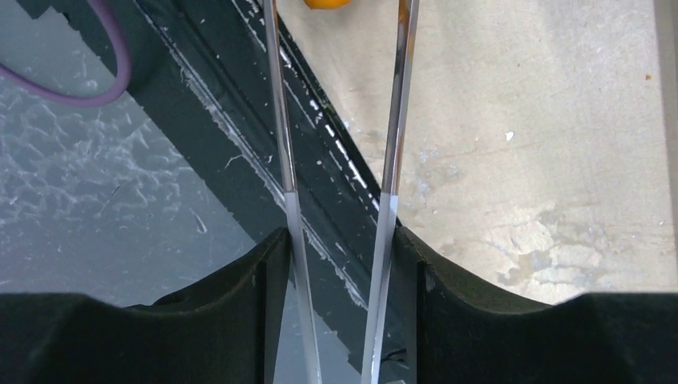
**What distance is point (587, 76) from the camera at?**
Around 0.208 metres.

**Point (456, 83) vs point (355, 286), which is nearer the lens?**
Point (456, 83) sits closer.

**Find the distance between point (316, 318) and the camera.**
0.344 metres, roughly.

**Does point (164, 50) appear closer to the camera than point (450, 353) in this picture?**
no

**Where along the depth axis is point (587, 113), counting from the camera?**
Roughly 0.220 metres from the viewpoint.

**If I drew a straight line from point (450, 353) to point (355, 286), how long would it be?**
I'd say 0.253 metres.

